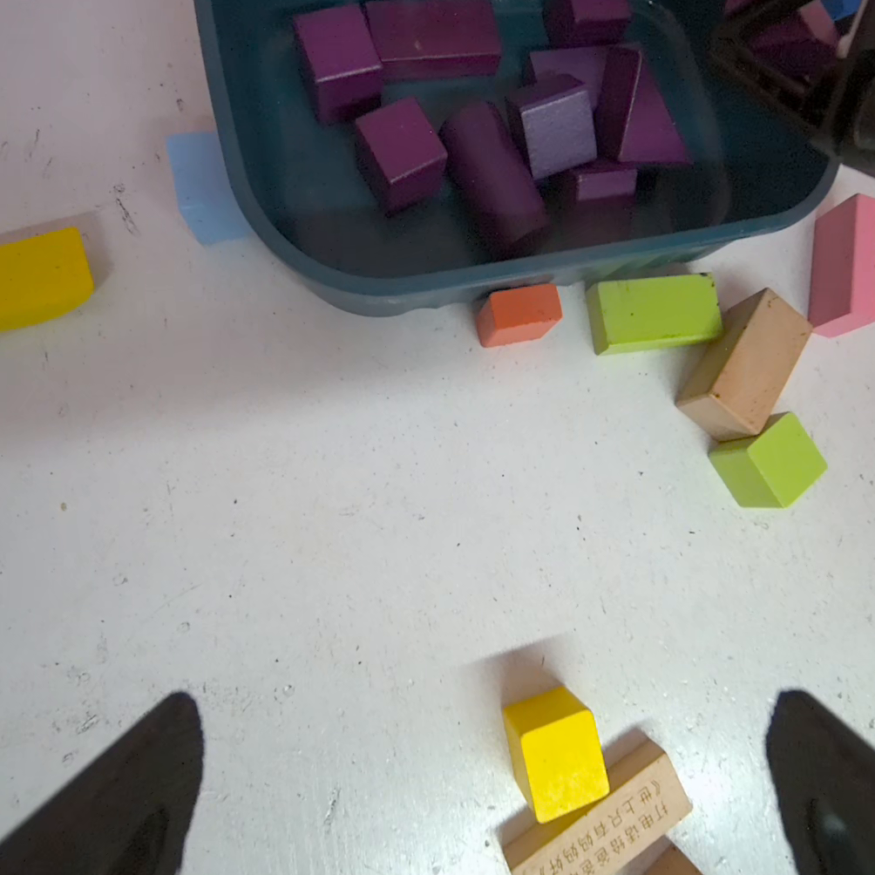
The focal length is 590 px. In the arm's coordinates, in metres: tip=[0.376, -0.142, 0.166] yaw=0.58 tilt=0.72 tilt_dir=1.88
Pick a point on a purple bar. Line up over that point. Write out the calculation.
Purple bar: pixel (490, 172)
Where the gripper would land: (400, 613)
Error right in the image ≈ 0.029 m
Error up in the image ≈ 0.169 m
Image right, in the arm's axes = (cos(yaw), sin(yaw)) = (cos(0.58), sin(0.58)) = (0.836, 0.548)
Image up, in the arm's axes = (-sin(yaw), cos(yaw)) = (-0.548, 0.836)
Move = error right × image right + error up × image up = 0.029 × (0.836, 0.548) + 0.169 × (-0.548, 0.836) = (-0.068, 0.157) m
Target = tip + move = (0.376, -0.142) + (-0.068, 0.157) = (0.308, 0.015) m
Distance to move = √((-0.068)² + 0.157²) = 0.171 m
Lined up before moving (within 0.02 m)? 0.171 ≥ 0.02, so no
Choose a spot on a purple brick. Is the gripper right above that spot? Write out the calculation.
Purple brick: pixel (338, 55)
Where the gripper would land: (400, 613)
Error right in the image ≈ -0.035 m
Error up in the image ≈ 0.206 m
Image right, in the arm's axes = (cos(yaw), sin(yaw)) = (cos(0.58), sin(0.58)) = (0.836, 0.548)
Image up, in the arm's axes = (-sin(yaw), cos(yaw)) = (-0.548, 0.836)
Move = error right × image right + error up × image up = -0.035 × (0.836, 0.548) + 0.206 × (-0.548, 0.836) = (-0.142, 0.153) m
Target = tip + move = (0.376, -0.142) + (-0.142, 0.153) = (0.234, 0.011) m
Distance to move = √((-0.142)² + 0.153²) = 0.209 m
Lined up (within 0.02 m)? 0.209 ≥ 0.02, so no
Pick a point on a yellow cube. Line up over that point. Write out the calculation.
Yellow cube: pixel (559, 770)
Where the gripper would land: (400, 613)
Error right in the image ≈ 0.056 m
Error up in the image ≈ -0.049 m
Image right, in the arm's axes = (cos(yaw), sin(yaw)) = (cos(0.58), sin(0.58)) = (0.836, 0.548)
Image up, in the arm's axes = (-sin(yaw), cos(yaw)) = (-0.548, 0.836)
Move = error right × image right + error up × image up = 0.056 × (0.836, 0.548) + (-0.049) × (-0.548, 0.836) = (0.074, -0.010) m
Target = tip + move = (0.376, -0.142) + (0.074, -0.010) = (0.450, -0.152) m
Distance to move = √(0.074² + (-0.010)²) = 0.075 m
Lined up before moving (within 0.02 m)? 0.075 ≥ 0.02, so no
